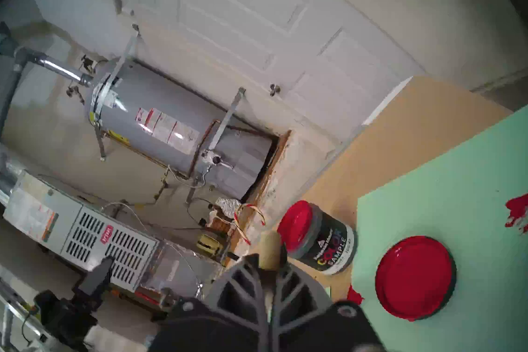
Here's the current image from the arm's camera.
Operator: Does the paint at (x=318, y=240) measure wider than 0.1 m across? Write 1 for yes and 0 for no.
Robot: 0
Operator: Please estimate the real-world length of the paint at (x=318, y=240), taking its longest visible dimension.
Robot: 0.100 m
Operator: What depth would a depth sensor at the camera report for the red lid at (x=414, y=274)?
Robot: 0.180 m
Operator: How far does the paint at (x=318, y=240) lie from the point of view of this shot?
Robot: 0.248 m
